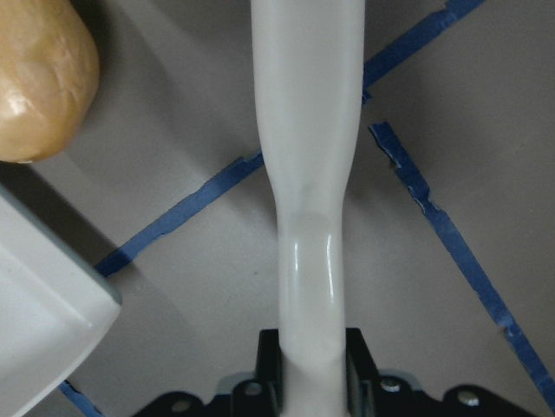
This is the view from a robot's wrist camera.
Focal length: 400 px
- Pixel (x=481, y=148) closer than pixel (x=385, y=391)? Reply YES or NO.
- NO
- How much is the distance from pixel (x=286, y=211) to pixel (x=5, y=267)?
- about 18.1 cm
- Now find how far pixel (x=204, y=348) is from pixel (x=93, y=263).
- about 8.0 cm
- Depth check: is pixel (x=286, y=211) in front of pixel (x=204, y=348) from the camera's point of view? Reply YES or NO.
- YES
